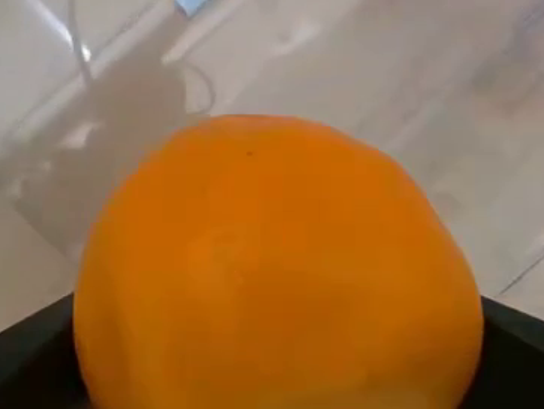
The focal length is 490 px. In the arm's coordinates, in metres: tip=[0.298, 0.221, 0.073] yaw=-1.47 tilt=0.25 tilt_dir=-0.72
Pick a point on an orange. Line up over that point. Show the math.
Orange: at (277, 295)
Where the gripper would land: (259, 294)
Gap right in the picture ≈ -0.009 m (measured parallel to the ground, though from here the point appears right of the landing spot)
Gap up in the picture ≈ 0.015 m
Picture right, in the arm's axes = (cos(yaw), sin(yaw)) = (cos(-1.47), sin(-1.47)) = (0.101, -0.995)
Picture up, in the arm's axes = (-sin(yaw), cos(yaw)) = (0.995, 0.101)
Move = gap right × picture right + gap up × picture up = -0.009 × (0.101, -0.995) + 0.015 × (0.995, 0.101) = (0.014, 0.010) m
Target = tip + move = (0.298, 0.221) + (0.014, 0.010) = (0.312, 0.231) m
Length of the move = √(0.014² + 0.010²) = 0.017 m
Lined up before the move (within 0.02 m)? 0.017 < 0.02, so yes
